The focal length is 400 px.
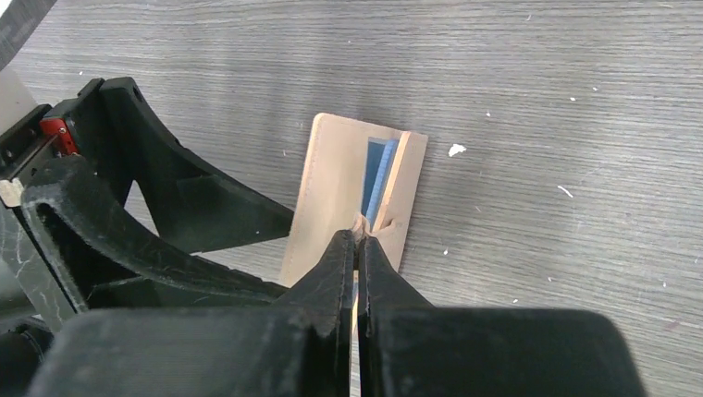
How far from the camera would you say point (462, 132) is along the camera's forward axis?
0.237 meters

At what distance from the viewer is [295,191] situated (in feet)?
0.918

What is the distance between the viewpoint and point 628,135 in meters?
0.206

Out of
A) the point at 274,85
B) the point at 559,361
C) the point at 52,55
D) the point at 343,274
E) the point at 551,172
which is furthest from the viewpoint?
the point at 52,55

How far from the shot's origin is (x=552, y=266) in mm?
225

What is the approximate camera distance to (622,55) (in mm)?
204

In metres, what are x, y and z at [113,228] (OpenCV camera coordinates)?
(-0.071, 0.009, 0.121)

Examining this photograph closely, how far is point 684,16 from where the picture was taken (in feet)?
0.635

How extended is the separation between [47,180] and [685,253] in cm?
27.5

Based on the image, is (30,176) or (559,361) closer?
(559,361)

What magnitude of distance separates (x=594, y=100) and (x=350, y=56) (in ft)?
0.476

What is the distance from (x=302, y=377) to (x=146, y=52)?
1.118 ft

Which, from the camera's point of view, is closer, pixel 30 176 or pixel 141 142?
pixel 30 176

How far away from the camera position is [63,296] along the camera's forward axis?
0.141 meters

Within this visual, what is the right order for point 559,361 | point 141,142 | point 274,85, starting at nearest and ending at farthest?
point 559,361, point 141,142, point 274,85

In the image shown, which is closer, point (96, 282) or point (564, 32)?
point (96, 282)

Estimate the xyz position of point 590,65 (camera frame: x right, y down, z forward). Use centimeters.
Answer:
(12.9, -7.2, 21.0)

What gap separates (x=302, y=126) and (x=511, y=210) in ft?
0.476

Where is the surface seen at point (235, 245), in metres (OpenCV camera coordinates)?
(-0.069, 0.028, 0.240)

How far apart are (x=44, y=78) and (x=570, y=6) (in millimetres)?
413

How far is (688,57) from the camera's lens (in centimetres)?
19.4

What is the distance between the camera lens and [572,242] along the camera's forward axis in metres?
0.221

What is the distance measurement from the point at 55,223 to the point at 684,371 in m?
0.291
